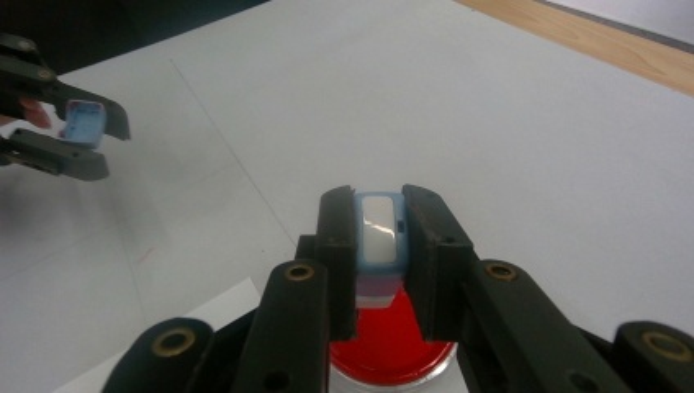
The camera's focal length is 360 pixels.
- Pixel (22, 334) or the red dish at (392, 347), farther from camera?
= pixel (22, 334)
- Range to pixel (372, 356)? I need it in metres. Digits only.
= 0.161
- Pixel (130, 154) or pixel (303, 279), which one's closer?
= pixel (303, 279)
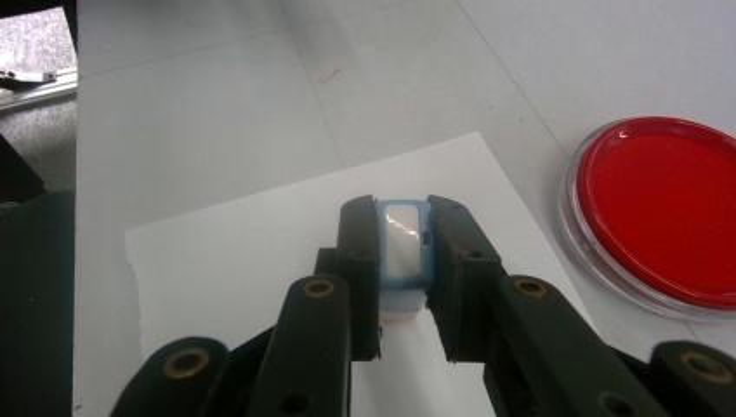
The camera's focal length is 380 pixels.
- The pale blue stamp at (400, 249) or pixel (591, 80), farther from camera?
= pixel (591, 80)
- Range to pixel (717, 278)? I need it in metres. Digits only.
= 0.123
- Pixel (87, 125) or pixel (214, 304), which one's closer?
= pixel (214, 304)
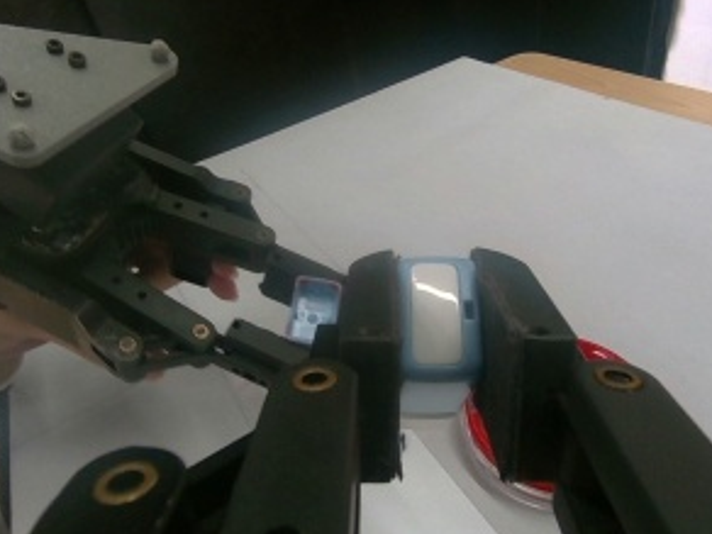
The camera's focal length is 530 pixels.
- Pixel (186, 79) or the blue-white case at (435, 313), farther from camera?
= pixel (186, 79)
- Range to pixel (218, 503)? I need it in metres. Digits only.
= 0.065
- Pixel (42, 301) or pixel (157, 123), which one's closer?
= pixel (42, 301)
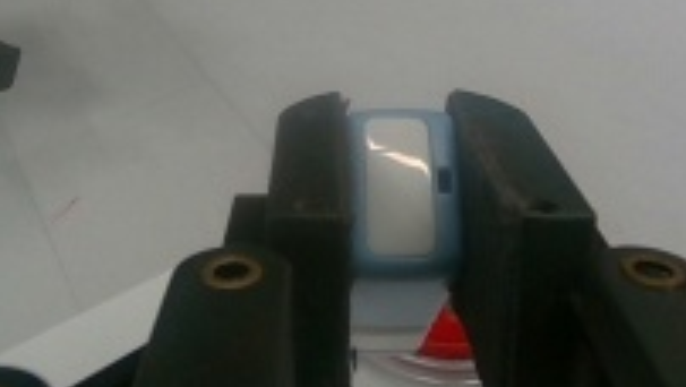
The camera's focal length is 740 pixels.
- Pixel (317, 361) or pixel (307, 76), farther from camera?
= pixel (307, 76)
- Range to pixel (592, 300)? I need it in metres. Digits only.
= 0.071
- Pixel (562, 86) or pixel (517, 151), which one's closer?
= pixel (517, 151)
